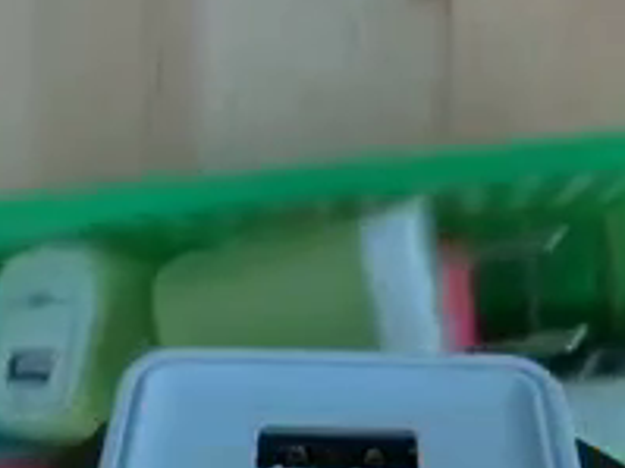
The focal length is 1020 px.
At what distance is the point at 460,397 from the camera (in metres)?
0.08

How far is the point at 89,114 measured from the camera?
19.8 cm

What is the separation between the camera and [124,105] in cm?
19.7

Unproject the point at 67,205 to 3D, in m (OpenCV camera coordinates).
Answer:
(-0.034, -0.004, 0.141)

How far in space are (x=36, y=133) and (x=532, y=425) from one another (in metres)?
0.14

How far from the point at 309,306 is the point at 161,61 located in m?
0.08

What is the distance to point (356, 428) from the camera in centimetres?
8.0

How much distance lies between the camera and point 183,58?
194mm

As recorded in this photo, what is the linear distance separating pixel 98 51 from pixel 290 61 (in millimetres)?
37

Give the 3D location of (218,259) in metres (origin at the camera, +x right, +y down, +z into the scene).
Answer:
(-0.013, 0.004, 0.140)

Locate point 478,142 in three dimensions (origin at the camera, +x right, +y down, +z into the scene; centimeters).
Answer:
(3.0, -1.6, 18.8)

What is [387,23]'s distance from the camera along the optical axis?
188 mm

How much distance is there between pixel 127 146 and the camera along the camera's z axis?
19.8 cm

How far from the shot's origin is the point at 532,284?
17.0cm

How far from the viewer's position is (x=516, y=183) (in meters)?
0.14
